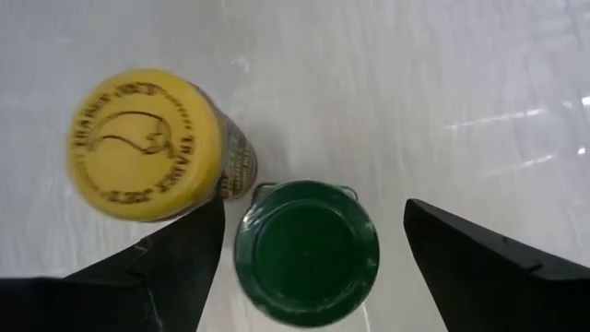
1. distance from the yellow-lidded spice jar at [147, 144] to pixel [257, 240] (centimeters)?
4.3 cm
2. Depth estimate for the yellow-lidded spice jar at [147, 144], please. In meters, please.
0.089 m
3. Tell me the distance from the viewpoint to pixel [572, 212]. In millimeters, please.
196 mm
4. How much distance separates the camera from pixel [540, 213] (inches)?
7.7 in
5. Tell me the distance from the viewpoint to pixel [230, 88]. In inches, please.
7.9 in
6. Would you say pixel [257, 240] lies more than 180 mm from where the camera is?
no
